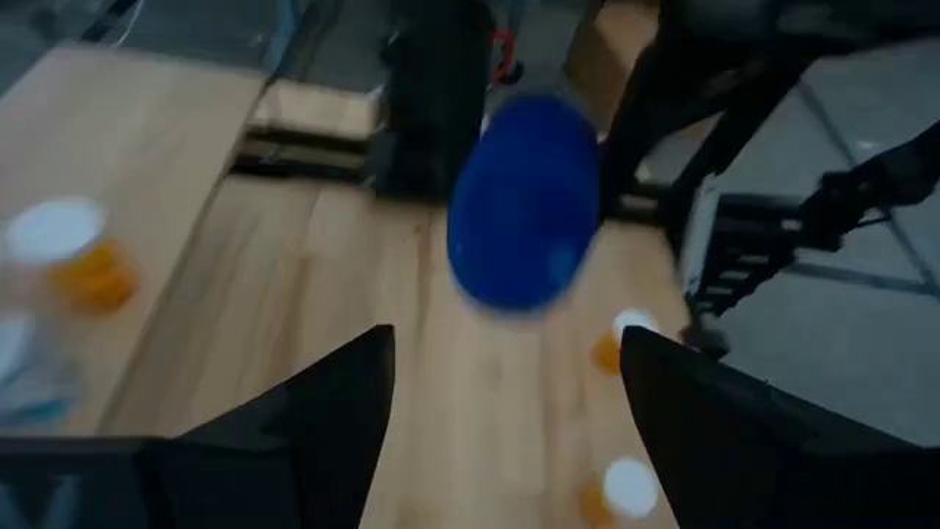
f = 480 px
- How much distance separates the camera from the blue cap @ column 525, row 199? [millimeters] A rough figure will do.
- Approx. 131 millimetres.
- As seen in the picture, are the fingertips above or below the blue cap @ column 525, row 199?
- Below.
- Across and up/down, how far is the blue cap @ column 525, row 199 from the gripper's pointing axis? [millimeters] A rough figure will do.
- 4 millimetres to the right; 29 millimetres up.
